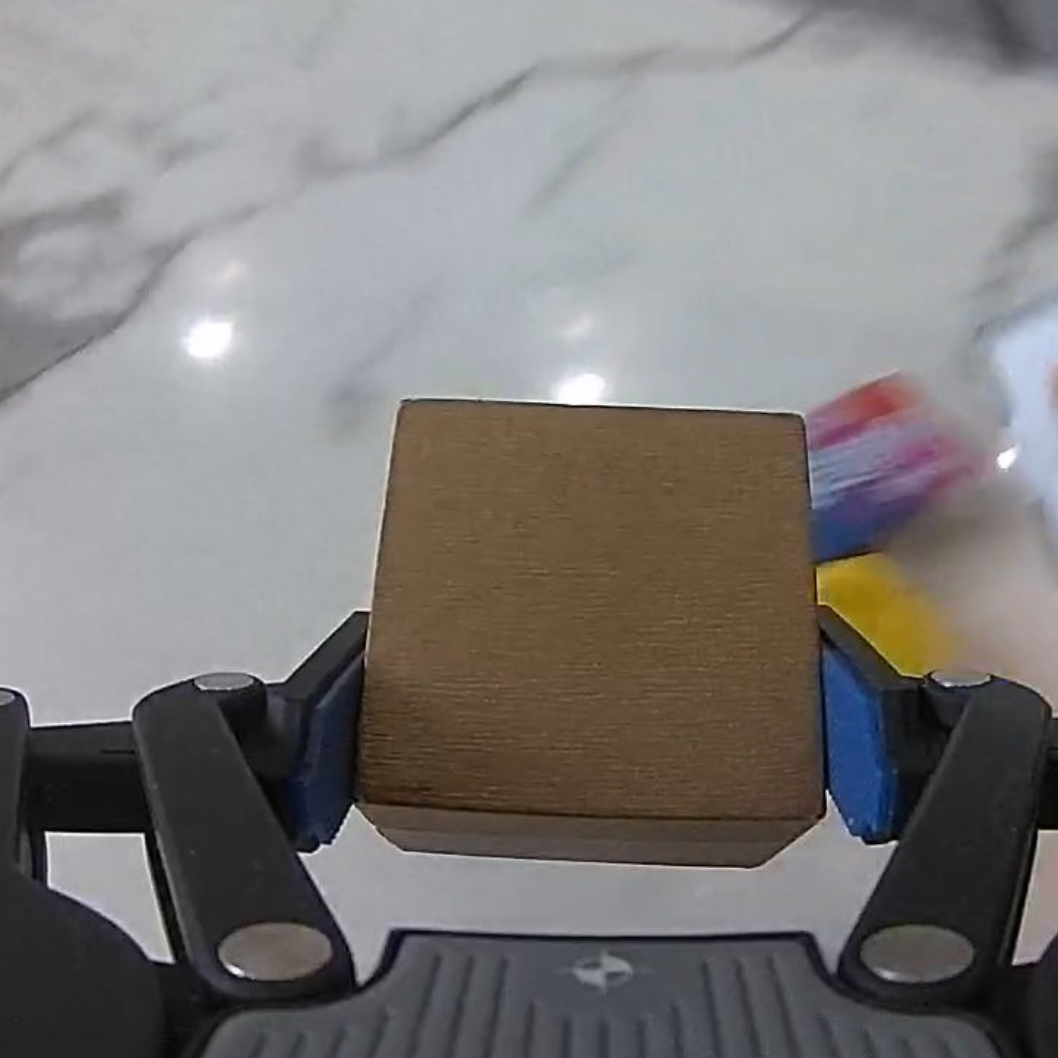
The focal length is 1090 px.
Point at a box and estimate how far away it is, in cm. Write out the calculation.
Pixel: (591, 622)
Edge pixels: (371, 623), (817, 642)
Size in the image = √((817 − 371)² + (642 − 623)²) = 446 px
True size ≈ 5.2 cm
Depth = focal length × true size ÷ size in the image = 1090 × 5.2 ÷ 446 = 12.7 cm
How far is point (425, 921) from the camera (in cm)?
22.9
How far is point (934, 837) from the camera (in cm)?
7.3
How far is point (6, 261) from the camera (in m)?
0.316
